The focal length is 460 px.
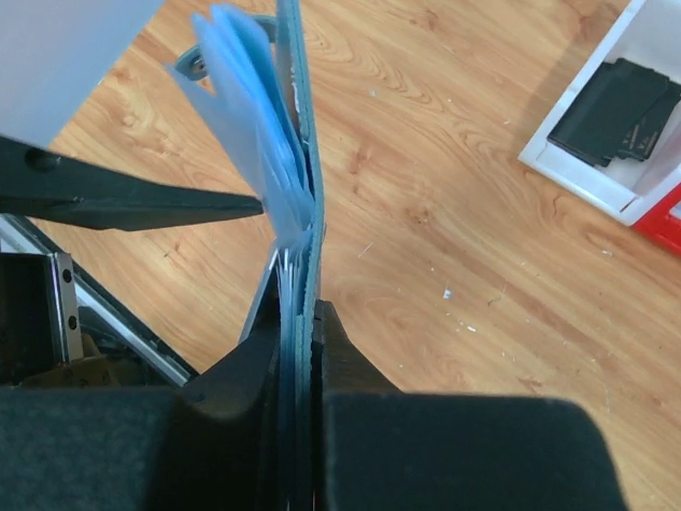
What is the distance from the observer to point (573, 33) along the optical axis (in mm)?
494

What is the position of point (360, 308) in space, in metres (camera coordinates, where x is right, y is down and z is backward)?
(0.021, 0.054, -0.477)

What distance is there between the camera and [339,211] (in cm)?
49.4

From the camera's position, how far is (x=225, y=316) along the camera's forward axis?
1.609 ft

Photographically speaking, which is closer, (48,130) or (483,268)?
(483,268)

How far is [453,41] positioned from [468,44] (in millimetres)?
17

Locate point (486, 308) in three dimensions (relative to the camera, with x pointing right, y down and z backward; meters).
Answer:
(0.145, 0.052, -0.464)

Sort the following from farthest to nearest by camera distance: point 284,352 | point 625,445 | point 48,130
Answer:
point 48,130
point 625,445
point 284,352

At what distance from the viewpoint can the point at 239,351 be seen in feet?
0.330

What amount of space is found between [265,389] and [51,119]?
0.623 metres

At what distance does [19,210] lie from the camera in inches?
5.59

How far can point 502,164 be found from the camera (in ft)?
1.583

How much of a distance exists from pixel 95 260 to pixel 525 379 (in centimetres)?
47.6

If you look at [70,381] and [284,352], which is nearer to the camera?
[284,352]

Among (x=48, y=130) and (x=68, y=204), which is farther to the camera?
(x=48, y=130)

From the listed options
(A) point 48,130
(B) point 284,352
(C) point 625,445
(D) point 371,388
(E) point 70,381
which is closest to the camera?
(D) point 371,388

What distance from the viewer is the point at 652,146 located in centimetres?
45.4

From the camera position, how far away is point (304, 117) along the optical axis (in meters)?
0.113

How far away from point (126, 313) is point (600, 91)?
545 millimetres

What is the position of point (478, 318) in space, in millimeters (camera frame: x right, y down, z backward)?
(136, 63, -463)

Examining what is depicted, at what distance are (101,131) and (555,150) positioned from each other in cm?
49.8

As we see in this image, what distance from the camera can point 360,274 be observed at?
0.482 meters

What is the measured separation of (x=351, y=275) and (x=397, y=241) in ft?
0.196
